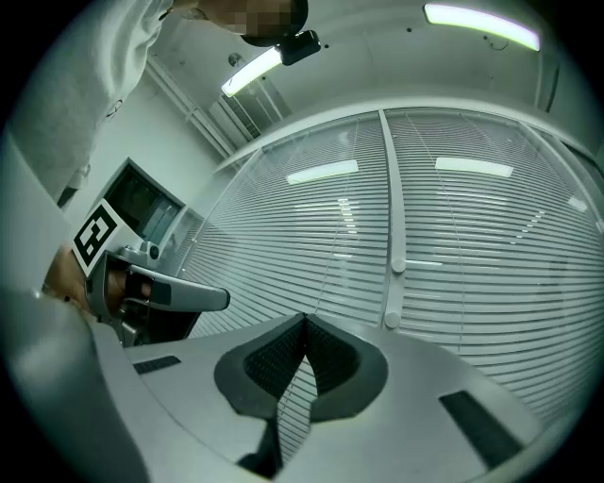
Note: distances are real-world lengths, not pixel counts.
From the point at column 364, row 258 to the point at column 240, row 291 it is 44 centimeters.
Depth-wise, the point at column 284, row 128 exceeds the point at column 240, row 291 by 60 centimeters.
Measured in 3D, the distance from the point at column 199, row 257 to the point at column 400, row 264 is 94 centimeters.
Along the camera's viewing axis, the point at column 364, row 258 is 36 centimeters out.
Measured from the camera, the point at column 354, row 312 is 32 centimeters away.
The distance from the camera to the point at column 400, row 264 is 28 centimeters.
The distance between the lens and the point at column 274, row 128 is 124 centimeters.
